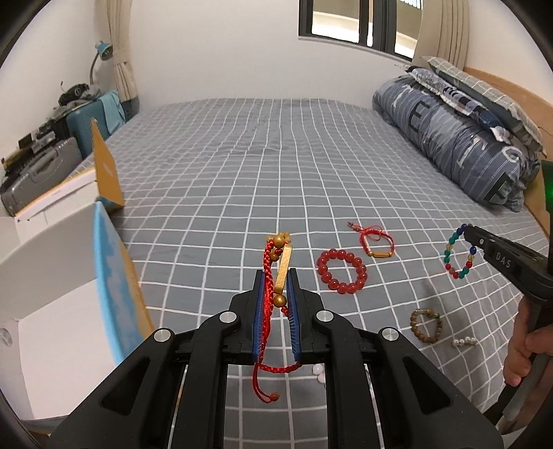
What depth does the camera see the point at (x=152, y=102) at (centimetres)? About 96.4 cm from the camera.
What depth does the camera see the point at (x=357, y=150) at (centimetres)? About 67.5 cm from the camera.
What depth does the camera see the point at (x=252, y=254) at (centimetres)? About 30.4 cm from the camera.
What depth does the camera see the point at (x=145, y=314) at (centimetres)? About 20.6 cm from the camera.
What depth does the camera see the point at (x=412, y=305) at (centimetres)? About 23.9 cm from the camera.
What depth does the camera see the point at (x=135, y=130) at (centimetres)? About 77.7 cm from the camera.
